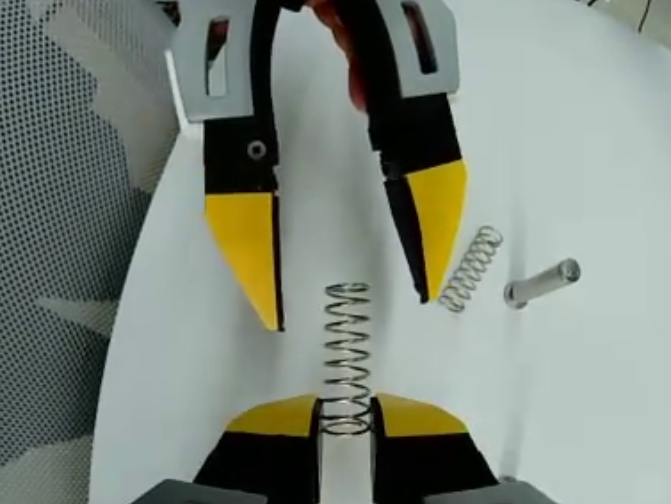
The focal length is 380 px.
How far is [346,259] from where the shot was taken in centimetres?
20.8

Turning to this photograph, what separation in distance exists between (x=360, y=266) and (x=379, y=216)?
3.2cm

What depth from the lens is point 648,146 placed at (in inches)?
9.75

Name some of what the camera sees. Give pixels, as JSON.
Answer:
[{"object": "spring", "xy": [349, 344]}]

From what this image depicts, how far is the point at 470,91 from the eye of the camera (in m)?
0.250

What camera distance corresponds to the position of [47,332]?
0.175 meters

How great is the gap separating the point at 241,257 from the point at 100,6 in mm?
201

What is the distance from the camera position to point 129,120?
21.7 cm

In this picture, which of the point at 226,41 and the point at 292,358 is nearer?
the point at 226,41

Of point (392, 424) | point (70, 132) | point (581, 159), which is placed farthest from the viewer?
point (581, 159)

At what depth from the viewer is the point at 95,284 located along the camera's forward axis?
0.211 metres

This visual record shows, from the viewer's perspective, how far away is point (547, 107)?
0.250 metres

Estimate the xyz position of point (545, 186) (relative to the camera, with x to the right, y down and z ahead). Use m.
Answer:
(0.144, -0.044, 0.227)

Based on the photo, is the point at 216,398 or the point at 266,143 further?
the point at 216,398

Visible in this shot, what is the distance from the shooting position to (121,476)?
163mm

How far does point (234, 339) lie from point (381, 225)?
104mm

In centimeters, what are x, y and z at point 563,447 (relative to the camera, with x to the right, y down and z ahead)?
(13.6, 11.9, 17.4)

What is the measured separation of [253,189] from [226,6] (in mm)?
58
